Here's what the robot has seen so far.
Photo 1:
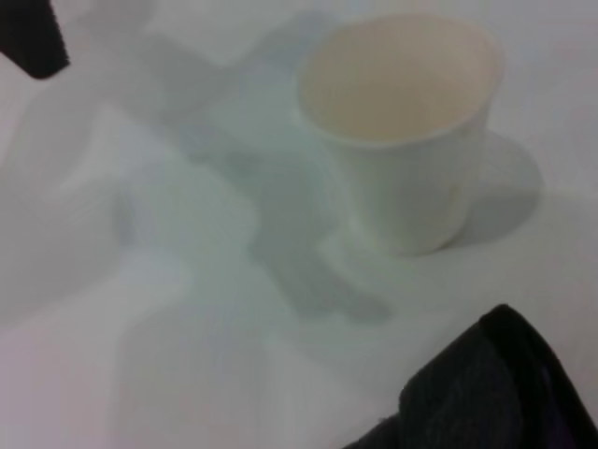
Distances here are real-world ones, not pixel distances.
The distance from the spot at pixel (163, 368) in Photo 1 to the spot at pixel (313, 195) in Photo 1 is eleven centimetres.
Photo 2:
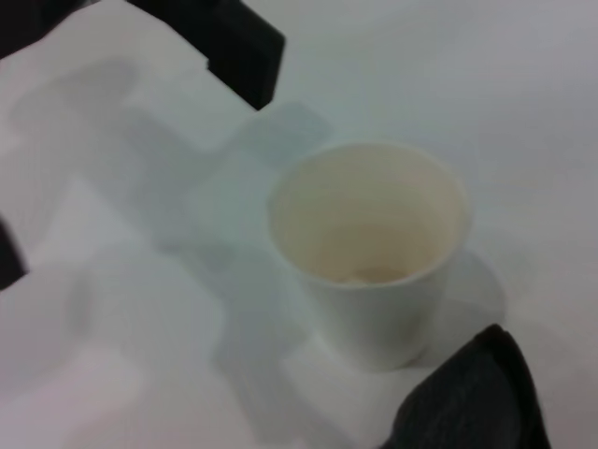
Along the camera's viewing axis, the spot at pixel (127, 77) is forty-four centimetres out.
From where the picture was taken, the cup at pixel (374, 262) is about twenty-seven centimetres away.
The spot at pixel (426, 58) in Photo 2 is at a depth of forty centimetres.
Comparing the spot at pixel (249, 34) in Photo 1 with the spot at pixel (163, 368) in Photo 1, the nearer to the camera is the spot at pixel (163, 368) in Photo 1.
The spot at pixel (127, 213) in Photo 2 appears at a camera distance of thirty-five centimetres.
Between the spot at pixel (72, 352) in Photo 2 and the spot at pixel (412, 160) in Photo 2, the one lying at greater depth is the spot at pixel (72, 352) in Photo 2.
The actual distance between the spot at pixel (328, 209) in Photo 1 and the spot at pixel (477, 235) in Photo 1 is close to seven centimetres.
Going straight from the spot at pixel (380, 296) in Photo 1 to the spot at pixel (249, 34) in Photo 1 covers twenty-two centimetres.
